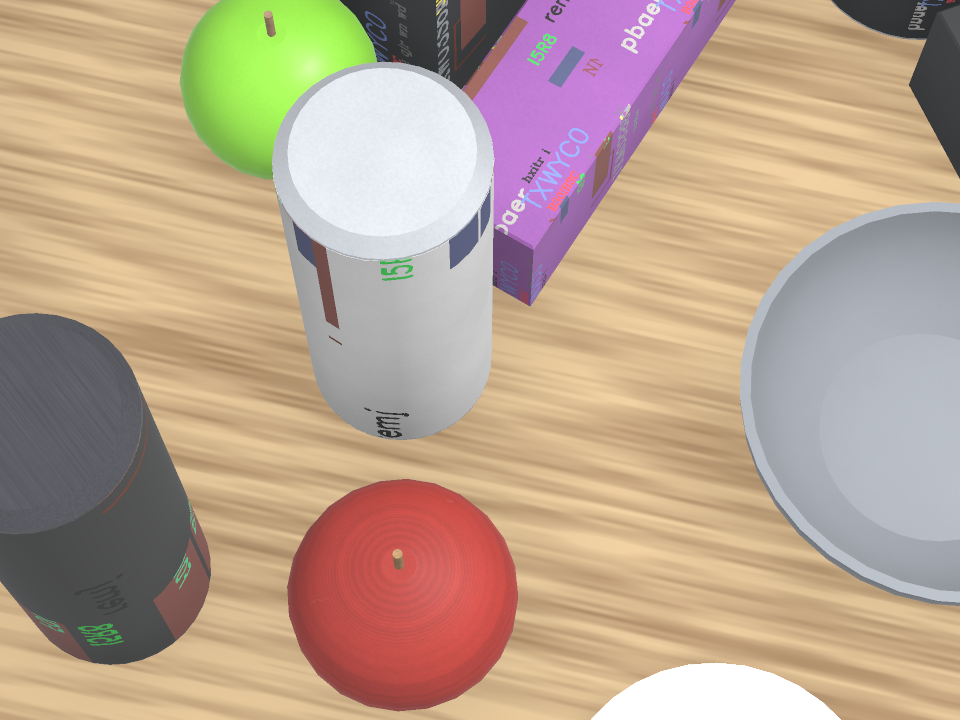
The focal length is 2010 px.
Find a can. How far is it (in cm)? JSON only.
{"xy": [391, 244], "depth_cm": 47.0}
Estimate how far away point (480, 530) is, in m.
0.532
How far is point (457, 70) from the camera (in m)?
0.622
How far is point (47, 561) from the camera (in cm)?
46.8
